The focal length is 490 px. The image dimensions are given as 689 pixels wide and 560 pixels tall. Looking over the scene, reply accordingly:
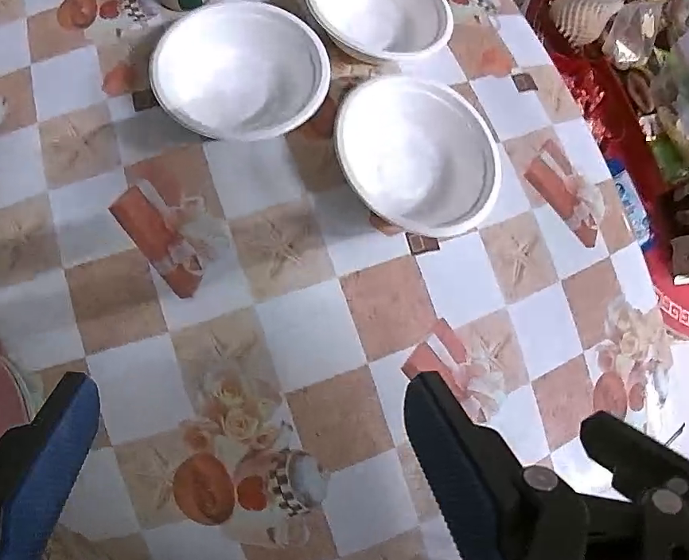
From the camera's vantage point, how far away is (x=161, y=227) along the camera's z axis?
325 millimetres

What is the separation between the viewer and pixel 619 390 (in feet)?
1.253

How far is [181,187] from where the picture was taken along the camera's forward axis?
0.334m

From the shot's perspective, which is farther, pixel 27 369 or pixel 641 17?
pixel 641 17

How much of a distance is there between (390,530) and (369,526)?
0.054 ft

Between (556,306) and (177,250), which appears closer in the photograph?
(177,250)

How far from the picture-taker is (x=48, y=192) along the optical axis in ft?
1.015

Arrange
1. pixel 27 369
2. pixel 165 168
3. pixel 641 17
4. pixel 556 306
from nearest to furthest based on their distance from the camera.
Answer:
1. pixel 27 369
2. pixel 165 168
3. pixel 556 306
4. pixel 641 17

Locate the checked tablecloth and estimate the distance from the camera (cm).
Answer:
[304, 314], 33.7 cm

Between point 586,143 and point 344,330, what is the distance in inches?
11.80

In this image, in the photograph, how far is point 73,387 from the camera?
96mm

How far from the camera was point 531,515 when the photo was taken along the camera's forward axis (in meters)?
0.074

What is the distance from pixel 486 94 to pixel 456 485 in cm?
39.9

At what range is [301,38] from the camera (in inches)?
13.35

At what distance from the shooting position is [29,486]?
2.68 inches

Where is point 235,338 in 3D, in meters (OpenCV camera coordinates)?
(-0.073, 0.040, 0.322)

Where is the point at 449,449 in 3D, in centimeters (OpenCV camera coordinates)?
(2.2, 3.4, 9.3)

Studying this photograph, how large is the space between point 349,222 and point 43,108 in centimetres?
26.2
